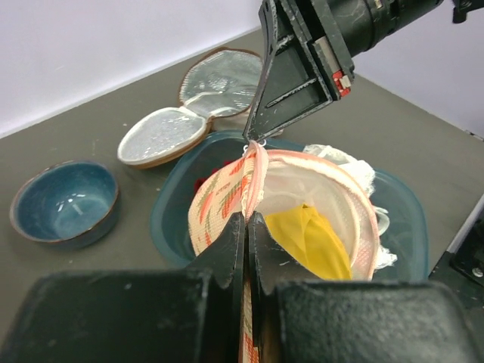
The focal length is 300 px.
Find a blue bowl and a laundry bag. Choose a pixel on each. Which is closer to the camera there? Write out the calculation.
Blue bowl: pixel (66, 207), depth ≈ 46.2 cm
Laundry bag: pixel (288, 183), depth ≈ 19.8 cm
Depths: 19.8 < 46.2
Closer to the camera: laundry bag
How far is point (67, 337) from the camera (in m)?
0.030
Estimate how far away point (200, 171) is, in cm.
47.8
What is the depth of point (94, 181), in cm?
46.9
